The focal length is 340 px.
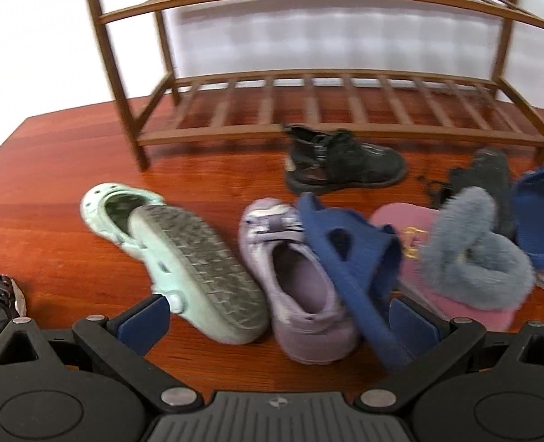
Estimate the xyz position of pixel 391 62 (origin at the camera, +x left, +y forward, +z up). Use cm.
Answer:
(-24.3, 60.6, 32.3)

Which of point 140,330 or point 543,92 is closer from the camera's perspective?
point 140,330

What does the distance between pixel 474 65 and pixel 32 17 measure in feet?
3.375

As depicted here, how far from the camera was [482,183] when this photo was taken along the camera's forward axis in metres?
0.340

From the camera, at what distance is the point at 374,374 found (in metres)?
0.276

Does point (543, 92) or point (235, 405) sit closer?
point (235, 405)

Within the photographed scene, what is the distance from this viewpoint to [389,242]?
286 mm

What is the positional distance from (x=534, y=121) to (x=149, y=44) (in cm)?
77.5

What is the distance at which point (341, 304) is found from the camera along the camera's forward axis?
0.869ft

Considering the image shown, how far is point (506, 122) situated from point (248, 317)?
531 mm

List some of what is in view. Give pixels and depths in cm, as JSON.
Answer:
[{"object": "rack", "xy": [335, 111], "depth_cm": 59.0}]

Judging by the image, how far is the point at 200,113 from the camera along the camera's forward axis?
62.3cm

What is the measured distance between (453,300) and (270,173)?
305mm

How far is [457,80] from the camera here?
1.859 ft

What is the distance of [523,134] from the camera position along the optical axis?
0.434 m

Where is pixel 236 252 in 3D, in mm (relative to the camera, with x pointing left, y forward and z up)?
(40, 384, -36)

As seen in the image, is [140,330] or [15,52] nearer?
[140,330]

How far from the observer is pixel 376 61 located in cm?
61.1
